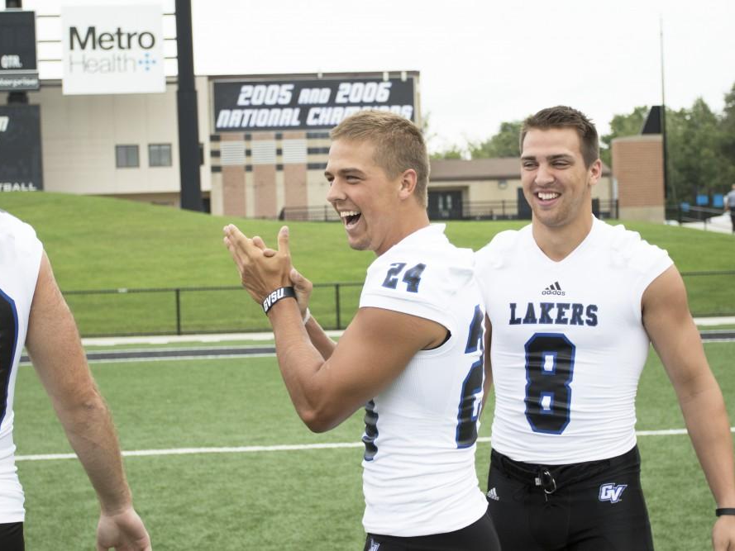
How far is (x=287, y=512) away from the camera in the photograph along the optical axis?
6.88 meters

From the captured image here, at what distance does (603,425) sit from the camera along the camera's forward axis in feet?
11.8

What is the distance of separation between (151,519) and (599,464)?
4136mm

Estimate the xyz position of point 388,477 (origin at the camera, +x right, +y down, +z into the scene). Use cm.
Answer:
(6, 55, 263)

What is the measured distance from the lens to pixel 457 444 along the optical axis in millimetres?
2671

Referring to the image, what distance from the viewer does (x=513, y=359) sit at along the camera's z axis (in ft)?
12.3

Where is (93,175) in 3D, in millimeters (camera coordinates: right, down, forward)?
(-15006, -5486, 53037)

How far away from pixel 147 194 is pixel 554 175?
5331 cm

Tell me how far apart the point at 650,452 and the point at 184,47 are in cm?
3137

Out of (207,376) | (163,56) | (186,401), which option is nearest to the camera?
(186,401)

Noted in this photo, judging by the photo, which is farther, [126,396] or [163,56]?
[163,56]

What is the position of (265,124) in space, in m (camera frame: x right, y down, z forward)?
(-5.17, -7.69, 49.25)

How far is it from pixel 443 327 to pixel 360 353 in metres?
0.24

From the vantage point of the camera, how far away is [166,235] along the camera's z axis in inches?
1383

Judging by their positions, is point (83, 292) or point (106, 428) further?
point (83, 292)

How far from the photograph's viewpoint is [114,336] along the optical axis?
66.7 feet

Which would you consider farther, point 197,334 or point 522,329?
point 197,334

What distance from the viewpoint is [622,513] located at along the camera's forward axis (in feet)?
11.4

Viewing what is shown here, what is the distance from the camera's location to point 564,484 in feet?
11.6

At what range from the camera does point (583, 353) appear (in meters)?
3.67

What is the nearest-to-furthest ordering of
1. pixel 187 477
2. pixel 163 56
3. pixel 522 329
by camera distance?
pixel 522 329 < pixel 187 477 < pixel 163 56

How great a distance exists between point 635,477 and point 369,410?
1.35 meters

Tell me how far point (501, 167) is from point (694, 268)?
35118 mm
